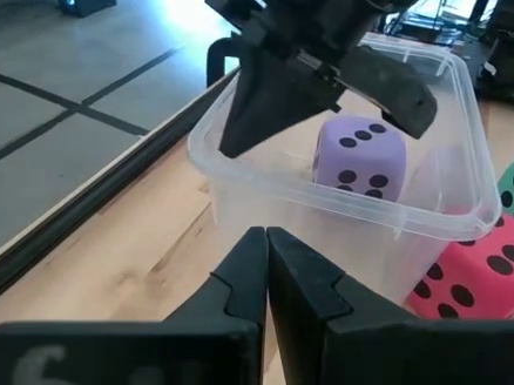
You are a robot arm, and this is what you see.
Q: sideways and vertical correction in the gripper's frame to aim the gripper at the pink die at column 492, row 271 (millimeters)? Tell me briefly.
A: Move 169 mm right and 96 mm down.
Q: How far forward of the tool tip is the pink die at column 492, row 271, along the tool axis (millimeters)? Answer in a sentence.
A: Ignoring sideways offset, the pink die at column 492, row 271 is ahead of the fingertips along the approach axis by 128 mm.
